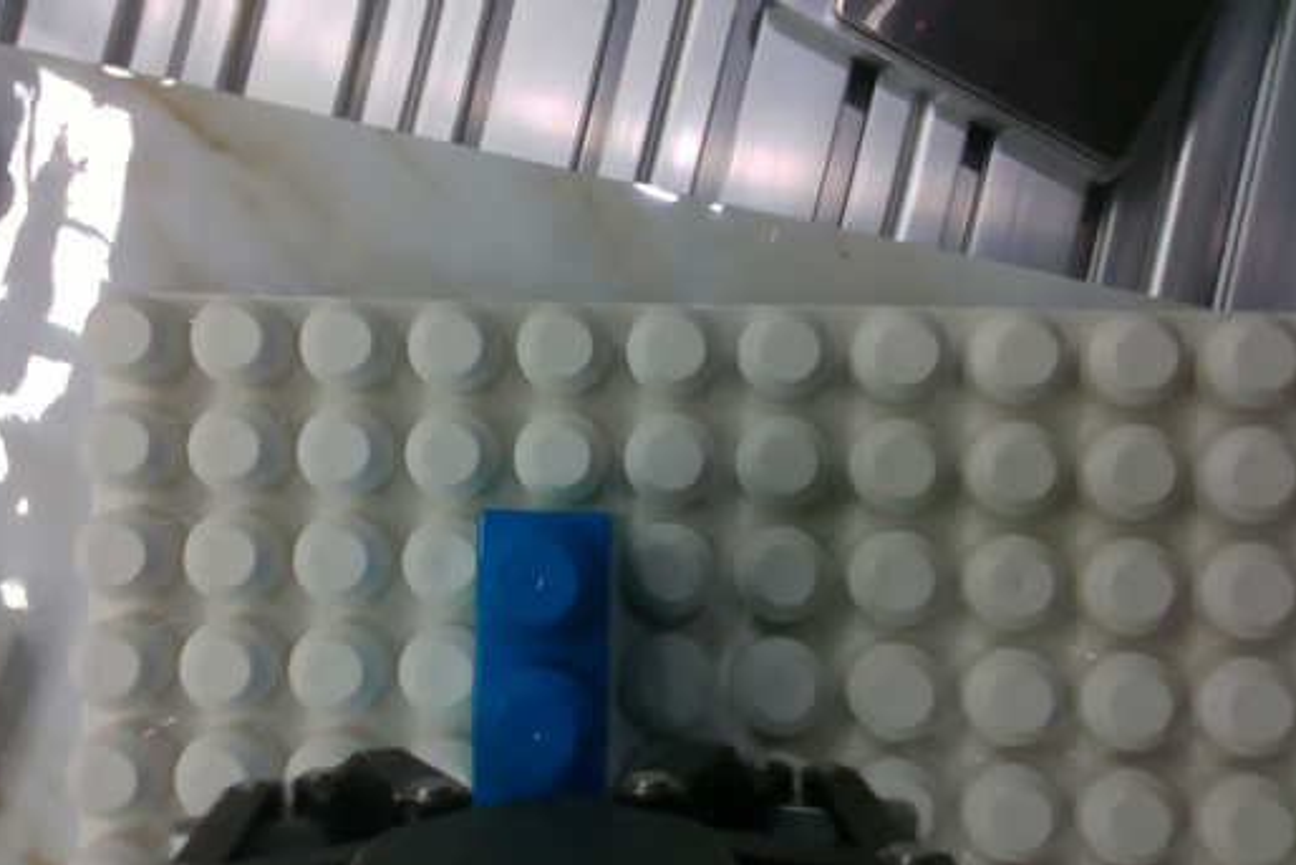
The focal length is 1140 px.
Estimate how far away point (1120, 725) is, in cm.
31.4
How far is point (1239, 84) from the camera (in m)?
0.361
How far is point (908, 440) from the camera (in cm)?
31.9
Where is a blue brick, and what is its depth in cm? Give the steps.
Pixel: (543, 588)
Edges: (478, 657), (609, 659)
Apparent size = √((609 - 478)² + (659 - 657)²) = 131 px
True size ≈ 3.0 cm
Depth = focal length × true size / apparent size = 1140 × 3.0 / 131 = 26.1 cm
